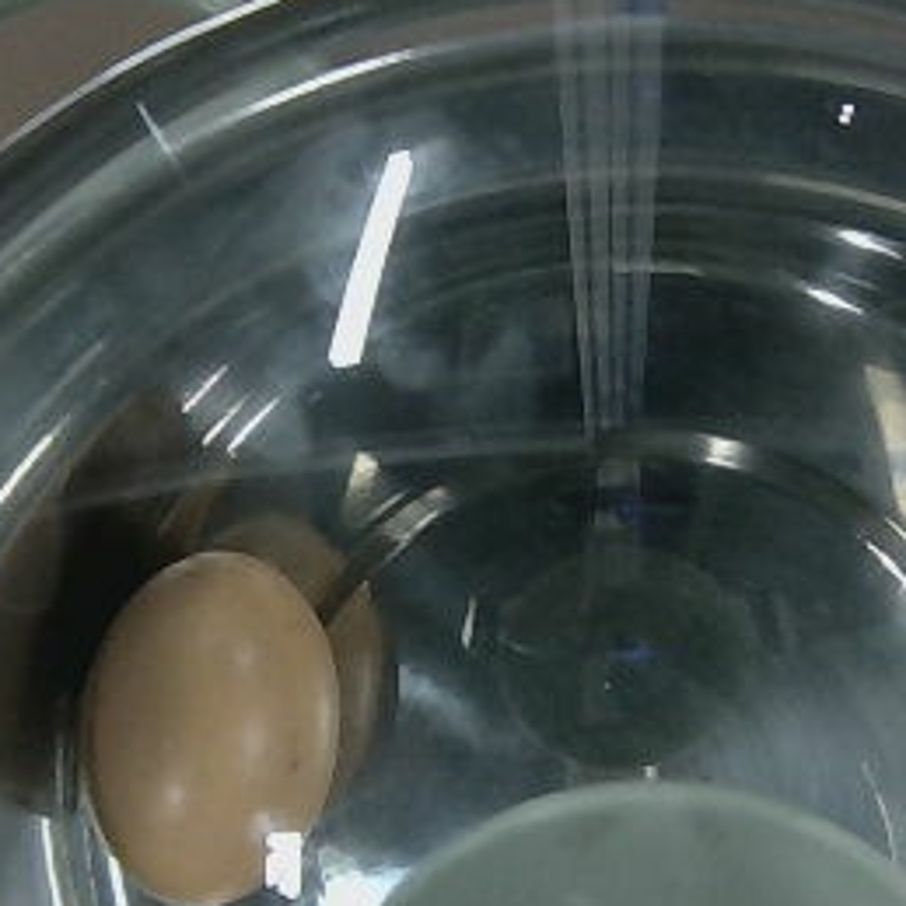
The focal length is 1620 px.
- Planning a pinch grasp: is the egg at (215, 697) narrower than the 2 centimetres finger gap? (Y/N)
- N.
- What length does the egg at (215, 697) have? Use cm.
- 5.7 centimetres.
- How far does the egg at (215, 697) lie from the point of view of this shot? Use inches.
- 10.0 inches.
